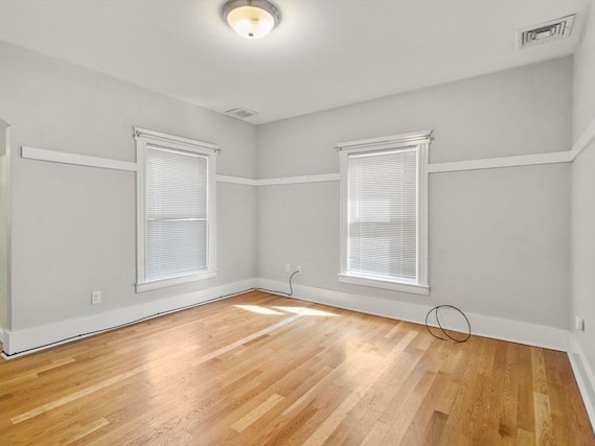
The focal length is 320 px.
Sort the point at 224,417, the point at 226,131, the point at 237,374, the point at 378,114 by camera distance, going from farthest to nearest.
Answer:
the point at 226,131 > the point at 378,114 > the point at 237,374 > the point at 224,417

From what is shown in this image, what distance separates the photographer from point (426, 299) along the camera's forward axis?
3.81 meters

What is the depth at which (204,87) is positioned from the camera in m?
3.79

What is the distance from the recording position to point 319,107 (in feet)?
14.8

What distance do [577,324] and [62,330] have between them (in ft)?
15.8

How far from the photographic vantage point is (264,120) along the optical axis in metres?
5.16

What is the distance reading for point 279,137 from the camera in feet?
16.9

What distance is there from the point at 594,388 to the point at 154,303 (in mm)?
4236

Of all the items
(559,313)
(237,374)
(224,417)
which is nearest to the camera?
(224,417)

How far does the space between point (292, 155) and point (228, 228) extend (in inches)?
60.8

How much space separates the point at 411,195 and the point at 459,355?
184 cm

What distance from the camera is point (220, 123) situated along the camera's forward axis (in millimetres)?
4825

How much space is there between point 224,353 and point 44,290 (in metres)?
1.89

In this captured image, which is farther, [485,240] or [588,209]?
[485,240]

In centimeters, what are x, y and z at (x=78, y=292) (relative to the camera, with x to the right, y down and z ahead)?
(-233, 74, 331)

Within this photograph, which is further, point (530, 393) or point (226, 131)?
point (226, 131)

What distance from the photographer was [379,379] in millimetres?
2552

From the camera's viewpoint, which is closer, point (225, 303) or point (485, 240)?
point (485, 240)

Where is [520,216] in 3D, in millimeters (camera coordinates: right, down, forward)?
(2278, -65, 3275)

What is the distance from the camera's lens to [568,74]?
3055 millimetres

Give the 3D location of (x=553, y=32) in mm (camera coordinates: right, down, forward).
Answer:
(2135, -1589, 2672)

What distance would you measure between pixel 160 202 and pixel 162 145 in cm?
73

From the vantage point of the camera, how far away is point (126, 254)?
371 cm
